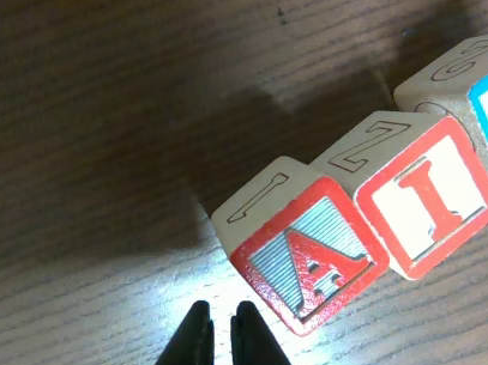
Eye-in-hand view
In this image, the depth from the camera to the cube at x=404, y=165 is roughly 9 cm.
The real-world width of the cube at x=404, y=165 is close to 3 cm.
